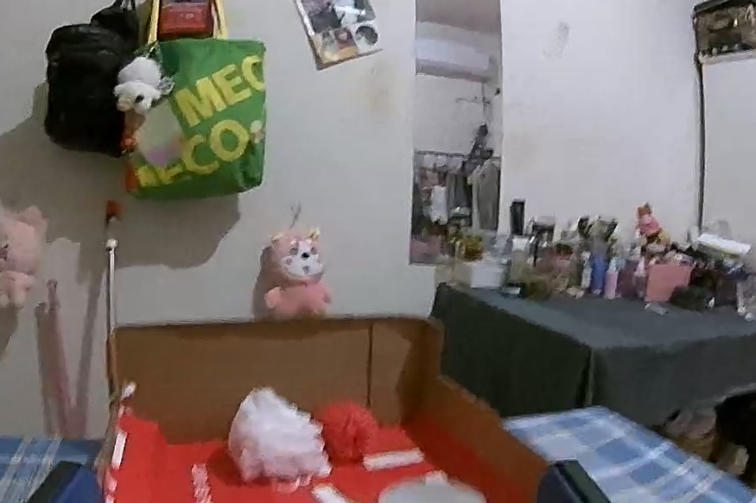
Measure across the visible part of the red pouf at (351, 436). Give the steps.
Physical size ≈ 6.8 cm
Edge pixels: (340, 401), (359, 462)
Apparent size = √((359 − 340)² + (462 − 401)²) = 64 px
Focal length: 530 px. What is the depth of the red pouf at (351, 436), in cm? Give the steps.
Depth = focal length × physical size / apparent size = 530 × 6.8 / 64 = 56.3 cm
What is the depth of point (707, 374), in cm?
100.2
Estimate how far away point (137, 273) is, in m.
1.346
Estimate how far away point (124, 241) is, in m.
1.319
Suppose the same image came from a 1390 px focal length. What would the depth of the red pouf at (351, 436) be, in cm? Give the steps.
Depth = focal length × physical size / apparent size = 1390 × 6.8 / 64 = 147.7 cm
